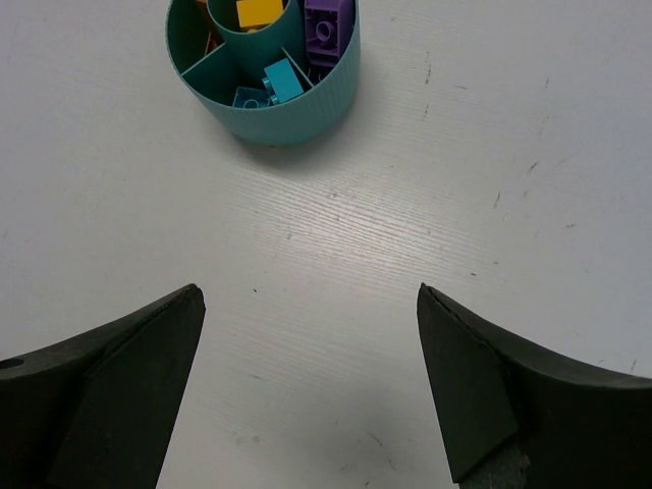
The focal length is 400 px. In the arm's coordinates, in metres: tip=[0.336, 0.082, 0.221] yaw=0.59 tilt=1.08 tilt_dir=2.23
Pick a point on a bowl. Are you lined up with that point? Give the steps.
Bowl: at (296, 121)
Spot straight below the gripper: (349, 313)
Error right in the picture: about -0.034 m
Error up in the picture: about 0.145 m
Picture right, in the arm's axes = (cos(yaw), sin(yaw)) = (cos(0.59), sin(0.59)) = (0.831, 0.556)
Picture up, in the arm's axes = (-sin(yaw), cos(yaw)) = (-0.556, 0.831)
Move = error right * picture right + error up * picture up = -0.034 * (0.831, 0.556) + 0.145 * (-0.556, 0.831) = (-0.109, 0.102) m
New position = tip + move = (0.336, 0.082) + (-0.109, 0.102) = (0.227, 0.184) m
Distance to move = sqrt((-0.109)^2 + 0.102^2) = 0.149 m
Lined up (within 0.02 m)? 0.149 >= 0.02, so no
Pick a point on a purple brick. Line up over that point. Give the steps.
Purple brick: at (328, 22)
Spot straight below the gripper: (349, 313)
Error right in the picture: about -0.006 m
Error up in the picture: about 0.210 m
Picture right, in the arm's axes = (cos(yaw), sin(yaw)) = (cos(0.59), sin(0.59)) = (0.831, 0.556)
Picture up, in the arm's axes = (-sin(yaw), cos(yaw)) = (-0.556, 0.831)
Move = error right * picture right + error up * picture up = -0.006 * (0.831, 0.556) + 0.210 * (-0.556, 0.831) = (-0.122, 0.171) m
New position = tip + move = (0.336, 0.082) + (-0.122, 0.171) = (0.214, 0.253) m
Distance to move = sqrt((-0.122)^2 + 0.171^2) = 0.210 m
Lined up to begin with (within 0.02 m)? 0.210 >= 0.02, so no
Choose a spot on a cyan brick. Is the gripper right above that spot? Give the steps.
Cyan brick: at (282, 80)
Spot straight below the gripper: (349, 313)
Error right in the picture: about -0.040 m
Error up in the picture: about 0.164 m
Picture right, in the arm's axes = (cos(yaw), sin(yaw)) = (cos(0.59), sin(0.59)) = (0.831, 0.556)
Picture up, in the arm's axes = (-sin(yaw), cos(yaw)) = (-0.556, 0.831)
Move = error right * picture right + error up * picture up = -0.040 * (0.831, 0.556) + 0.164 * (-0.556, 0.831) = (-0.124, 0.114) m
New position = tip + move = (0.336, 0.082) + (-0.124, 0.114) = (0.212, 0.196) m
Distance to move = sqrt((-0.124)^2 + 0.114^2) = 0.168 m
Lined up (within 0.02 m)? 0.168 >= 0.02, so no
